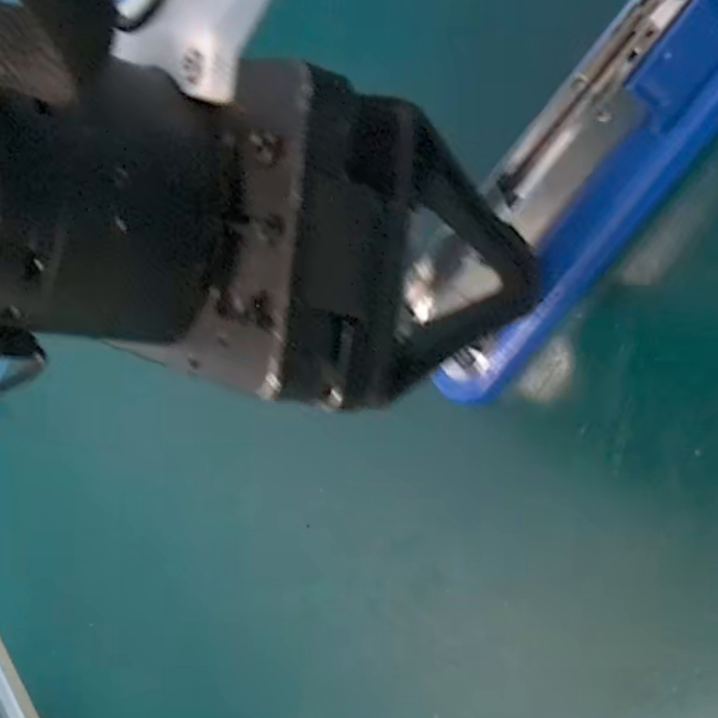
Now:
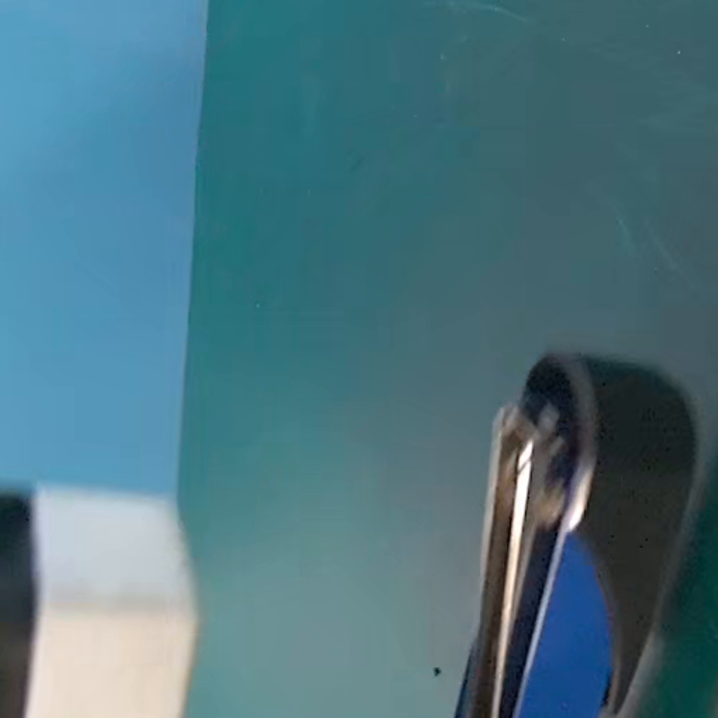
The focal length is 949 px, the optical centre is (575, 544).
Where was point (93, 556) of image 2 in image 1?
moved
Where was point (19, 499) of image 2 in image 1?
moved
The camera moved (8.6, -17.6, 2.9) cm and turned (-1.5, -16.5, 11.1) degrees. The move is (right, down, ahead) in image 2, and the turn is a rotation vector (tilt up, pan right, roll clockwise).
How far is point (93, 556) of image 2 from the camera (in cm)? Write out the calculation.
In image 1: it moved, so can't triangulate
Depth by eye ≈ 11.1 cm
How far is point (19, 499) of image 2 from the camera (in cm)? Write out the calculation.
In image 1: it moved, so can't triangulate
Depth by eye ≈ 11.2 cm
